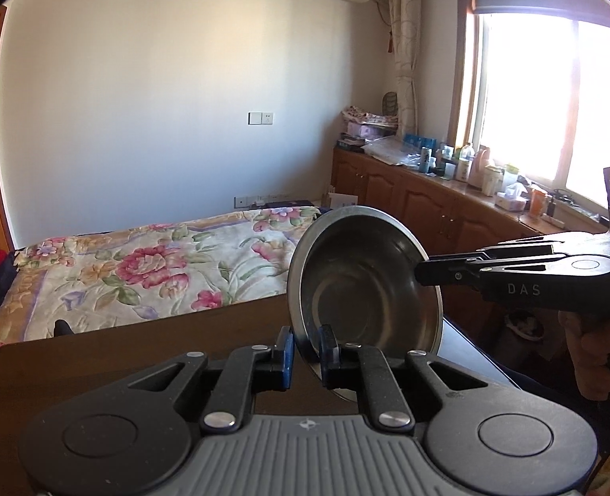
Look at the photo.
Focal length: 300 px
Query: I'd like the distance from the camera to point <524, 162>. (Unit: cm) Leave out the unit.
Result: 126.4
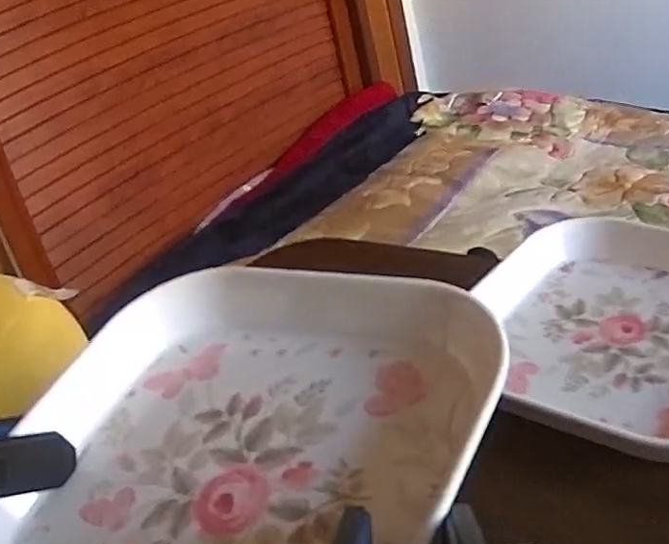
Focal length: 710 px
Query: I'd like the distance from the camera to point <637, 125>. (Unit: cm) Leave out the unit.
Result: 116.6
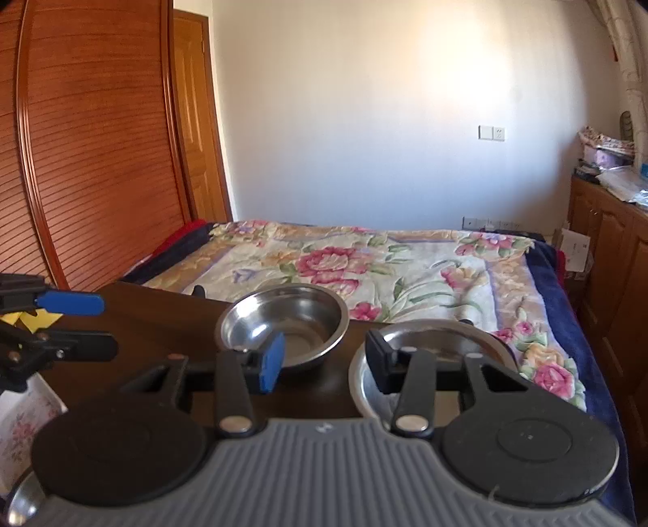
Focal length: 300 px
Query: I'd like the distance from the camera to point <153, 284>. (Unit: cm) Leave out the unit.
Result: 88.7
